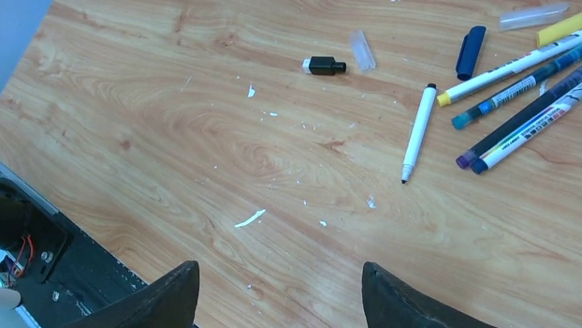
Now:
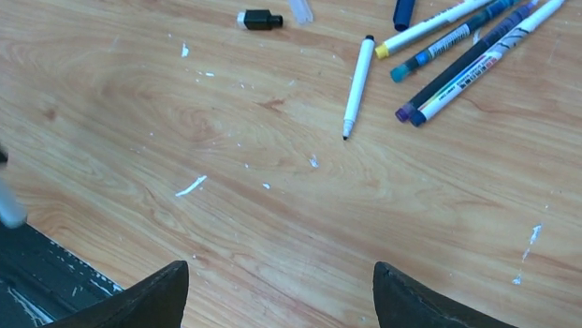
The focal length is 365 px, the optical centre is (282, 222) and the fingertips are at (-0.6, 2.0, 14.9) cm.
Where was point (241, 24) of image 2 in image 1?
[306, 69]
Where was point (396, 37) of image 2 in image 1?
[458, 86]
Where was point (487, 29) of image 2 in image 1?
[556, 81]
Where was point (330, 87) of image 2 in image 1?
[390, 131]
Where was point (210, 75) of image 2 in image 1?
[273, 115]
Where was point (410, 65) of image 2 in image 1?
[472, 113]
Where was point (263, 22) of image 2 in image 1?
[327, 68]
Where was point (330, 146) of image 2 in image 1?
[388, 189]
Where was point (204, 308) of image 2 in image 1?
out of view
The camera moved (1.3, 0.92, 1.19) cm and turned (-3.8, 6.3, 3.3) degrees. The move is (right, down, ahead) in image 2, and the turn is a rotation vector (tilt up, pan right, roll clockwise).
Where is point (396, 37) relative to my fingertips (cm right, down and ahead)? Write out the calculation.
In image 1: (458, 86)
Lens distortion: small
Without the rotation = (458, 86) rotated by (3.8, -6.3, -3.3) degrees = (406, 56)
Disparity in y = 56 - 37 = 19 px
Pixels from centre = 56 - 222 = -166 px
Depth = (focal length * move down - pixels from centre * move ahead) / disparity = (365 * 0.92 - (-166) * 1.19) / 19 = (335.8 - (-197.54)) / 19 = 533.34 / 19 = 28.1 cm
Right of the camera = (x - centre x) * depth / focal length = (396 - 282) * 28.1 / 365 = 8.8 cm
Down from the camera = (y - centre y) * depth / focal length = (37 - 222) * 28.1 / 365 = -14.2 cm
From the fingertips = (right, down, depth) - fingertips = (8.8, -14.2, 28.1) - (-0.6, 2.0, 14.9) = (9.4, -16.2, 13.2) cm
Between the fingers? no
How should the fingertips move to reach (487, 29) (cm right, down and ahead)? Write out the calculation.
In image 1: (556, 81)
Lens distortion: small
Without the rotation = (556, 81) rotated by (3.8, -6.3, -3.3) degrees = (496, 50)
Disparity in y = 50 - 29 = 21 px
Pixels from centre = 50 - 222 = -172 px
Depth = (focal length * move down - pixels from centre * move ahead) / disparity = (365 * 0.92 - (-172) * 1.19) / 21 = (335.8 - (-204.68)) / 21 = 540.48 / 21 = 25.7 cm
Right of the camera ≈ 14.6 cm
Down from the camera ≈ -13.7 cm
From the fingertips = (right, down, depth) - fingertips = (14.6, -13.7, 25.7) - (-0.6, 2.0, 14.9) = (15.2, -15.7, 10.8) cm
Between the fingers? no
